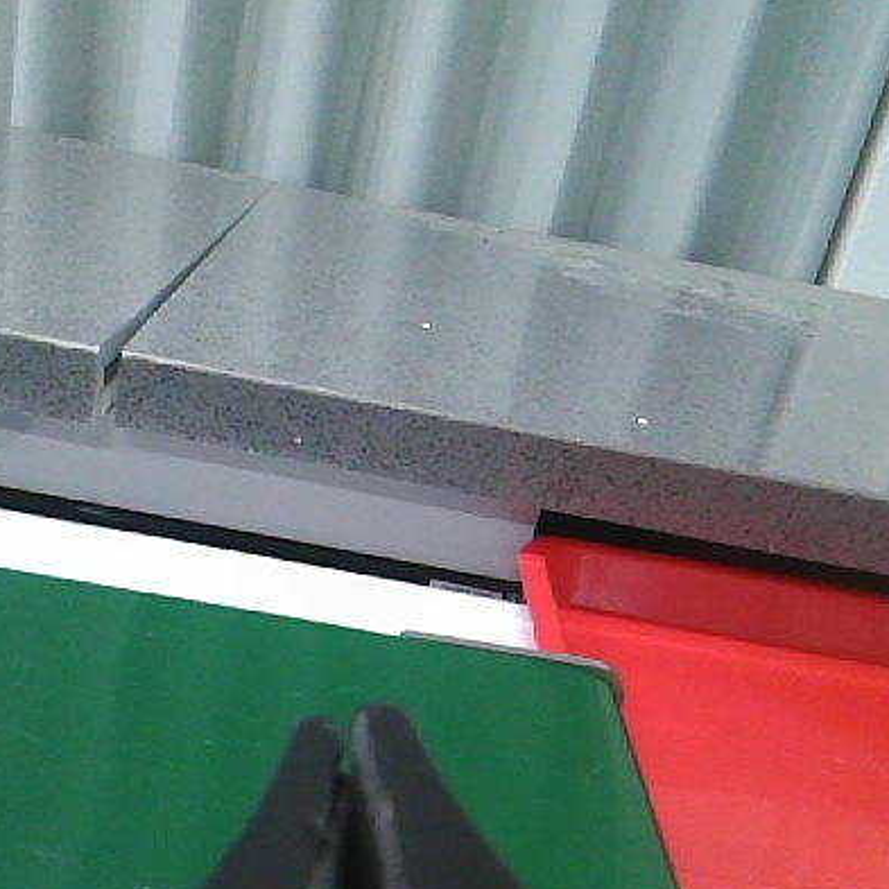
Would the fingertips stop short of being level with the red tray at (856, 754) if the gripper moved 700 millimetres the way it points? (Y/N) N
Which way, right or left, should the red tray at (856, 754) be shifted to be centred horizontally in the image? left
